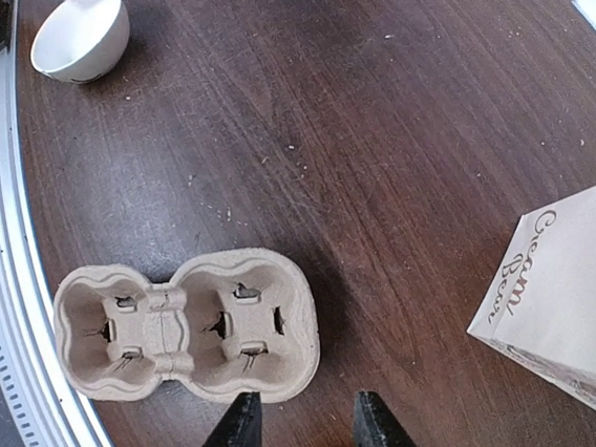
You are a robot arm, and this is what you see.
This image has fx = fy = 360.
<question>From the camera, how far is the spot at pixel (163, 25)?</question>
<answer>It's about 33.6 centimeters away.</answer>
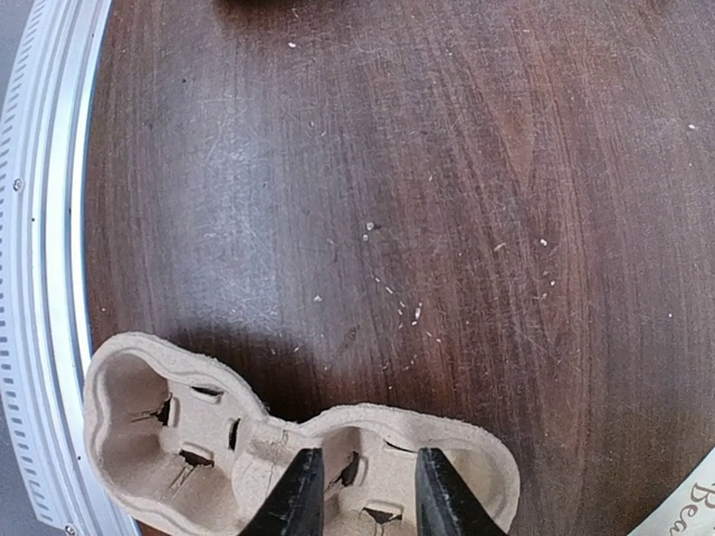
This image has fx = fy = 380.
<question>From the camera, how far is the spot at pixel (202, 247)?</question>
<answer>It's about 19.4 centimeters away.</answer>
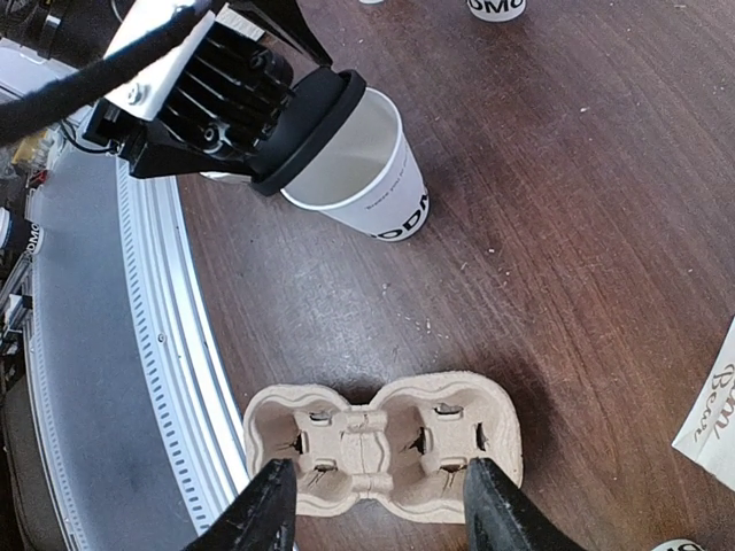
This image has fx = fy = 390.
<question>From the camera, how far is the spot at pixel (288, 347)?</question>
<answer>It's about 34.0 centimeters away.</answer>
